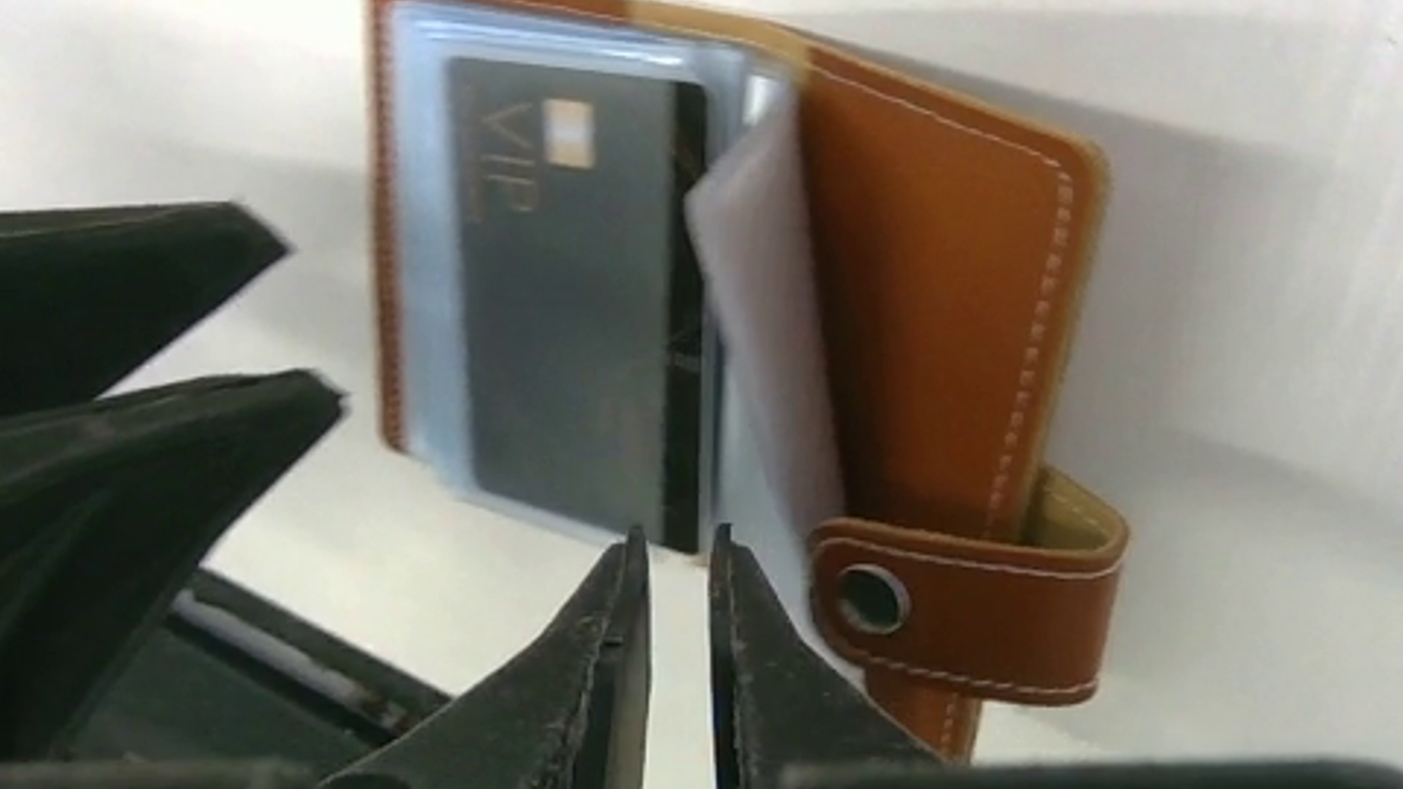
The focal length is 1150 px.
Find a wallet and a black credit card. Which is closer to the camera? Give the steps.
Wallet: pixel (968, 565), depth: about 15.5 cm
Black credit card: pixel (580, 162), depth: about 19.2 cm
Compare the depths: 15.5 < 19.2
Closer: wallet
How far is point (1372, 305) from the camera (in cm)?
15.3
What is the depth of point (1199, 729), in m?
0.188
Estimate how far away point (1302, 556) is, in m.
0.169
